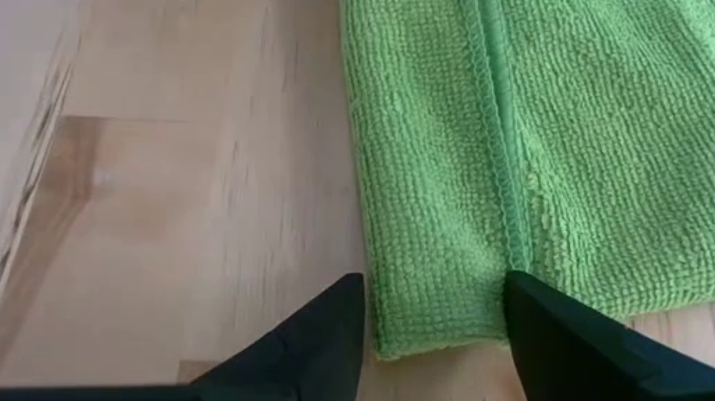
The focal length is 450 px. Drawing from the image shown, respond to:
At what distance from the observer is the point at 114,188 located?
0.12 meters

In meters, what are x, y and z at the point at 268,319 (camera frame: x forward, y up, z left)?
(0.106, -0.028, 0.020)

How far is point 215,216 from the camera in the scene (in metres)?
0.12

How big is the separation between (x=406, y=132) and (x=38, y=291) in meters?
0.10

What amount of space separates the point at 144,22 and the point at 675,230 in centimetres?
15.7

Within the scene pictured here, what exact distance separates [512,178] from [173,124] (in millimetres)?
90

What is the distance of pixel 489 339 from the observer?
100 mm

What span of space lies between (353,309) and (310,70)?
74 millimetres

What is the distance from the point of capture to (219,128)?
4.87 inches

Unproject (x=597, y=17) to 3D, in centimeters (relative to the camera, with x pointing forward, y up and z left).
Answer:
(12.9, 5.4, -7.1)

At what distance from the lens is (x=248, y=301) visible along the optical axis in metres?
0.11

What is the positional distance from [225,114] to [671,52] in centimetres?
12.8

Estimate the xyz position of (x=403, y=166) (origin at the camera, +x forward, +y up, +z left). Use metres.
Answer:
(0.112, 0.008, -0.012)

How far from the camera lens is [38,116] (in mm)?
125

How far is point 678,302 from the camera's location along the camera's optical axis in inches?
4.08

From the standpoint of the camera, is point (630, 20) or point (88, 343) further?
point (630, 20)

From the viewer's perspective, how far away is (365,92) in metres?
0.12

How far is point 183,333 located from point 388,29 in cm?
9.5

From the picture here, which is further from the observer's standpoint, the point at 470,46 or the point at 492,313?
the point at 470,46

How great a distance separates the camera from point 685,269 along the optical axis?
0.10 meters
